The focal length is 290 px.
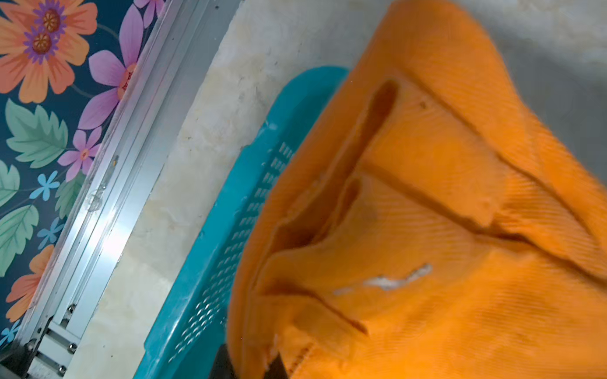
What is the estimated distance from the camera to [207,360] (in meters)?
0.23

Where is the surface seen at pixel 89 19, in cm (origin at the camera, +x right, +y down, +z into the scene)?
(-17.8, -13.3, 21.9)

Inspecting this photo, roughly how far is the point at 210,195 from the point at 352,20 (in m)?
0.20

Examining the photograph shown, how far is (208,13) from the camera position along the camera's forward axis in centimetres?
29.1

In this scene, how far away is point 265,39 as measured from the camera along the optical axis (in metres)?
0.27

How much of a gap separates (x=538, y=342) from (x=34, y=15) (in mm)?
345

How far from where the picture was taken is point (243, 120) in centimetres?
27.2

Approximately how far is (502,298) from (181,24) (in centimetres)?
33.7

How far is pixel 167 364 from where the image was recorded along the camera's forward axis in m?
0.19

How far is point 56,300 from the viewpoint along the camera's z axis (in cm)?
29.6

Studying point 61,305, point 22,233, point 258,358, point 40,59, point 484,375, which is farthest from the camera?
point 61,305

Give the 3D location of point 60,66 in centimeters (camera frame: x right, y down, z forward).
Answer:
(-19.9, -9.5, 21.1)

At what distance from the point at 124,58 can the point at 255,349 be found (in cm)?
31.2

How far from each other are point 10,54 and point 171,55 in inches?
5.82

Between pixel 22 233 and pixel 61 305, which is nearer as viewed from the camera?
pixel 22 233

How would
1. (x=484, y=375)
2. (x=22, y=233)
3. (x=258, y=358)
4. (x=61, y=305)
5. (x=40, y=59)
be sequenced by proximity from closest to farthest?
(x=258, y=358)
(x=484, y=375)
(x=40, y=59)
(x=22, y=233)
(x=61, y=305)

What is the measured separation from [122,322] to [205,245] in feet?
0.60

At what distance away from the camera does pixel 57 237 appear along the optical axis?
0.30 meters

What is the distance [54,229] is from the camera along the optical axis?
11.56 inches

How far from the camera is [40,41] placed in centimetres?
18.6

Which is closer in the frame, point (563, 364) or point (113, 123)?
point (563, 364)

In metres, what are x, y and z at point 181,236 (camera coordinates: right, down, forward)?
(-0.121, 0.043, 0.273)
